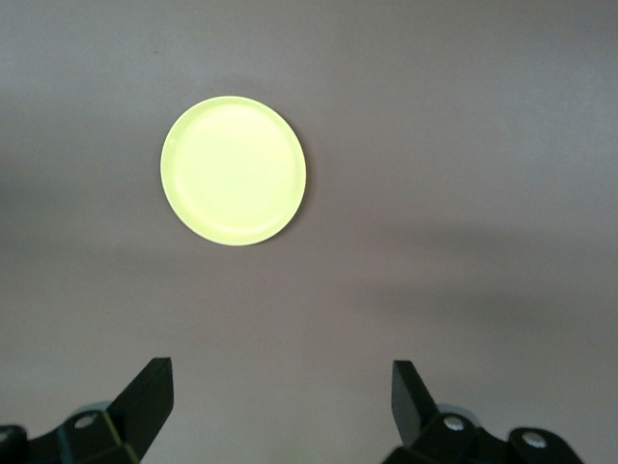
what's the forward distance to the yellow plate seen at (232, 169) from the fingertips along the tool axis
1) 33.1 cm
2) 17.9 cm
1) 33.1 cm
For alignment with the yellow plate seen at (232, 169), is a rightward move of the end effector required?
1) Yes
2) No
2) No
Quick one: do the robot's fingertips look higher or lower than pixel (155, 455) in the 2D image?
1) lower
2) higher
2) higher
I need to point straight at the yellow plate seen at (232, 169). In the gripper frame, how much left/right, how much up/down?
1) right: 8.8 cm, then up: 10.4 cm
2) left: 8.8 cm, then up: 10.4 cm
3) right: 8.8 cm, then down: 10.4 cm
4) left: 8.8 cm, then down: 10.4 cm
2) left: 8.8 cm, then up: 10.4 cm
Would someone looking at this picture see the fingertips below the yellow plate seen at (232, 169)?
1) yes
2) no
1) yes
